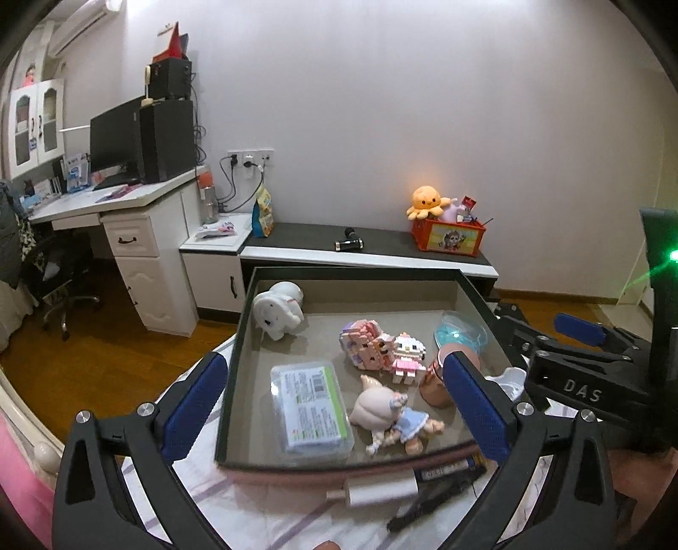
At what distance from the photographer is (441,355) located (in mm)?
214

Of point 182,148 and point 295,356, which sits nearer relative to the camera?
point 295,356

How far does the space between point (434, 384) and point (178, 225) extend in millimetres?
1148

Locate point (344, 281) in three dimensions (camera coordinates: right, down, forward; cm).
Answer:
(1.5, 0.4, 33.0)

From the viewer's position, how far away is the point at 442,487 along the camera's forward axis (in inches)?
5.90

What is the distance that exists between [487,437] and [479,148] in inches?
55.71

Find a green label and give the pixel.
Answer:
[312, 411]

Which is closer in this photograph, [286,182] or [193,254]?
[193,254]

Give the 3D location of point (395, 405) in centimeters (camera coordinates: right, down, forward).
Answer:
(4.9, 10.0, 18.5)

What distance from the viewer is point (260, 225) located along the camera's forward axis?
115.1 centimetres

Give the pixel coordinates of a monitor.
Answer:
[114, 140]

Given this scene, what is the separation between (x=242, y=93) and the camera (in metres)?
0.972

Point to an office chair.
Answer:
(64, 271)

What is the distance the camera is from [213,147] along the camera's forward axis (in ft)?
3.689

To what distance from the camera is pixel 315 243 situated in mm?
1158

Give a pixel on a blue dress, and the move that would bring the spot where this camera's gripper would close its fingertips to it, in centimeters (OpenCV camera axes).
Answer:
[412,424], offset (6.5, 8.5, 5.2)

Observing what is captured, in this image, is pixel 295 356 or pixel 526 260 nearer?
pixel 295 356

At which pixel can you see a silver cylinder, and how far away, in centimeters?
(381, 493), 13.2 centimeters

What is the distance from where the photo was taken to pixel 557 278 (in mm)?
1450

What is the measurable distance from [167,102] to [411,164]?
117.3 cm

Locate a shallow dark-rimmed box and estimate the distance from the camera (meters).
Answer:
(241, 338), 0.229 meters

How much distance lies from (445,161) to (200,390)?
1367 mm

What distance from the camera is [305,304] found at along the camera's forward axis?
0.334 meters
